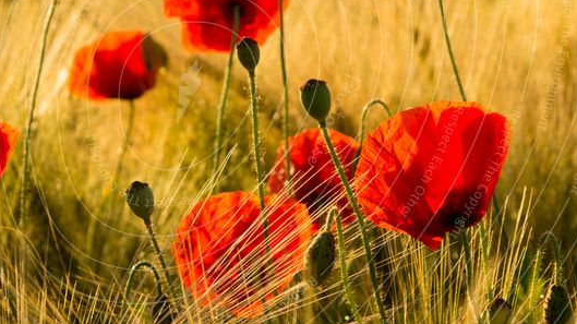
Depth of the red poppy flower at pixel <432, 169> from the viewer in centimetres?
67.5 cm or so.
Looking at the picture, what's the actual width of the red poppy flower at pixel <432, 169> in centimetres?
About 7.0 cm, judging by the image.
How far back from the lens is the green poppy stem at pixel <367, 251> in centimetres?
It's 70.5 cm away.
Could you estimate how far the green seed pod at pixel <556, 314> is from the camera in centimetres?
I'd say 71.5 cm.
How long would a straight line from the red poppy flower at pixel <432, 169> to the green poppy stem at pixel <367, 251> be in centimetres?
I'd say 5.3 cm.
